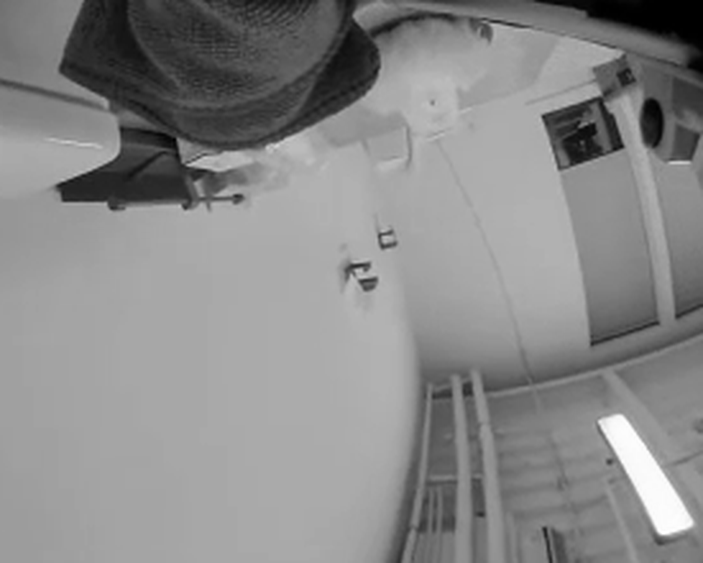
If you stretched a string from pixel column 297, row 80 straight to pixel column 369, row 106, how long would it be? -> around 290 millimetres
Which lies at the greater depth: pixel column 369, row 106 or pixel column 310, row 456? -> pixel column 310, row 456
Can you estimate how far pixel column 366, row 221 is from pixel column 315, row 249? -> around 1139 millimetres
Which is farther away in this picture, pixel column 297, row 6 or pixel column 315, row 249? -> pixel column 315, row 249
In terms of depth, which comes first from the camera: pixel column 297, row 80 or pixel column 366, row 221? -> pixel column 297, row 80
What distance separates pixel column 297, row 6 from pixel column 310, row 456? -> around 1111 millimetres
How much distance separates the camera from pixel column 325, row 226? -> around 1467 millimetres
